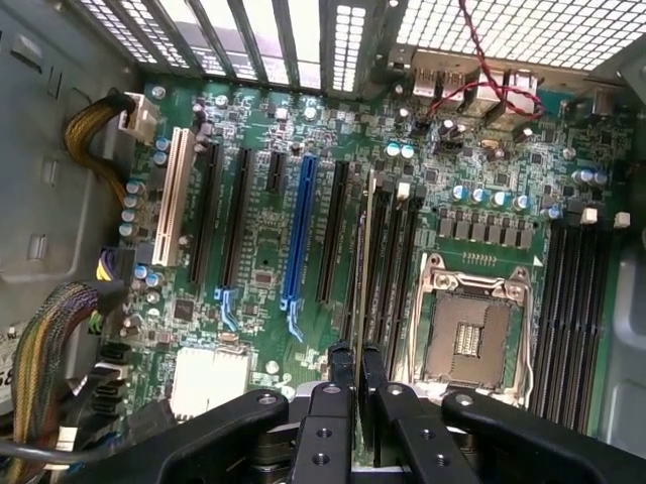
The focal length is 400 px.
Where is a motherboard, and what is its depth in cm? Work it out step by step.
Position in the image: (284, 209)
Edges: (120, 246), (554, 257)
Apparent size = sqrt((554 - 120)^2 + (257 - 246)^2) = 434 px
Physical size ≈ 27.9 cm
Distance = focal length * physical size / apparent size = 400 * 27.9 / 434 = 25.7 cm
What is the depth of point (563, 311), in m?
0.249
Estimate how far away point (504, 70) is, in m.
0.229
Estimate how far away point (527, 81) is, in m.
0.228
